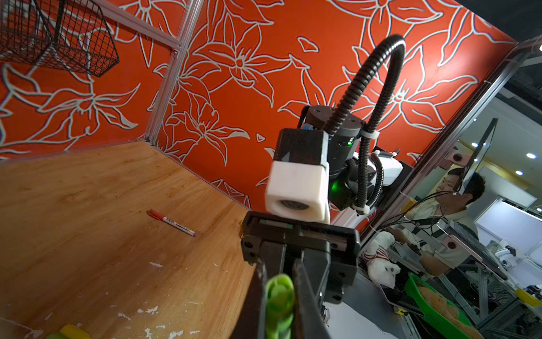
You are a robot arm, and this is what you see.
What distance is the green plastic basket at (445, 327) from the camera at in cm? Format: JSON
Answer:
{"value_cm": 97}
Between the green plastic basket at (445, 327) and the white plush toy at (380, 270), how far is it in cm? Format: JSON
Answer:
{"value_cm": 57}
